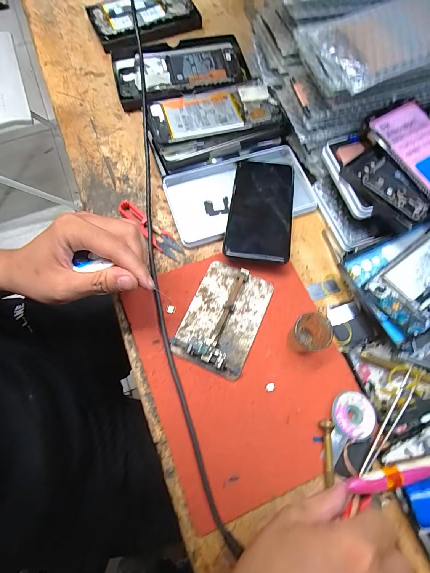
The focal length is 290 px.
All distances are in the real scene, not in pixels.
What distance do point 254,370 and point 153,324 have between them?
122 millimetres

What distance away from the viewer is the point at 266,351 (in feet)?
1.056

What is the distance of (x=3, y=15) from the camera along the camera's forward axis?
132.9 cm

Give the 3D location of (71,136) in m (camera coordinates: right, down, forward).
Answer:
(-0.200, -0.208, 0.410)

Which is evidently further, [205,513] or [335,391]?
[335,391]

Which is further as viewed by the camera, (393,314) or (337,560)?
(393,314)

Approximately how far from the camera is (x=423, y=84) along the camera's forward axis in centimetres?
33.1

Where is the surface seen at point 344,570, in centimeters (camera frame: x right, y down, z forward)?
(7.6, 16.7, 17.3)

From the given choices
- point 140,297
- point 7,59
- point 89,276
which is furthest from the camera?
point 7,59

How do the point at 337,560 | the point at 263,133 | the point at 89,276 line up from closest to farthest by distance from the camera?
the point at 337,560 < the point at 89,276 < the point at 263,133

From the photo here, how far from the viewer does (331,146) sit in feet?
1.144

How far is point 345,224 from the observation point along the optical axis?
366 millimetres

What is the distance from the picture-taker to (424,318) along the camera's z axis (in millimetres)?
290

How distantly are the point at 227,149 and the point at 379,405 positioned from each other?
35.2 cm

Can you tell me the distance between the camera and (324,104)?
33.0cm

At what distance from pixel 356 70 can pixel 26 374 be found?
0.476m

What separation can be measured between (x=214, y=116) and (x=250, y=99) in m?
0.059

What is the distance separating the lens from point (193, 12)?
1.584ft

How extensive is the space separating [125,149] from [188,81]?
0.139 metres

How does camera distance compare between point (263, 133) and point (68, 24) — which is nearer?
point (263, 133)

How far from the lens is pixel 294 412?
306 mm

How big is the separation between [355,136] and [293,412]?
1.067 feet

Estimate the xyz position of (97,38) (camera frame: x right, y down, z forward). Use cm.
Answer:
(-18.5, -39.0, 46.3)
